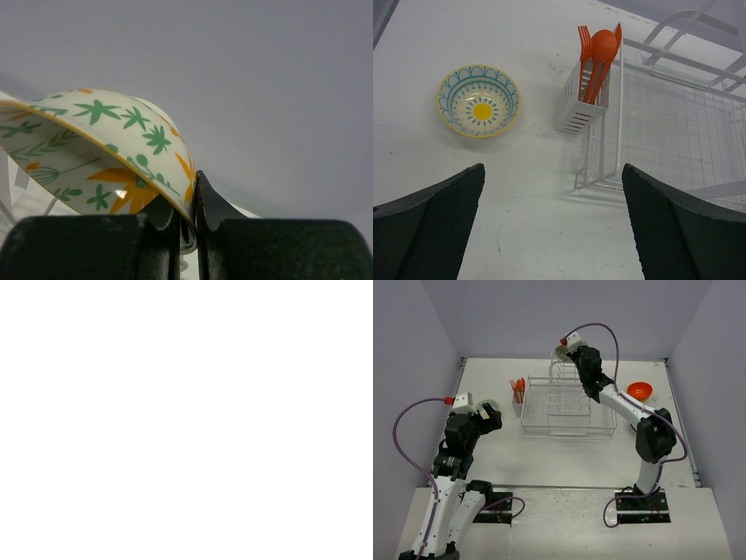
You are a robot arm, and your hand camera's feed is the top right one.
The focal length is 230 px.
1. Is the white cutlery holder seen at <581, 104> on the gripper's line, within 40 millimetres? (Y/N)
N
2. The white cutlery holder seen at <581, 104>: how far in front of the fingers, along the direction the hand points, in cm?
Around 16.5 centimetres to go.
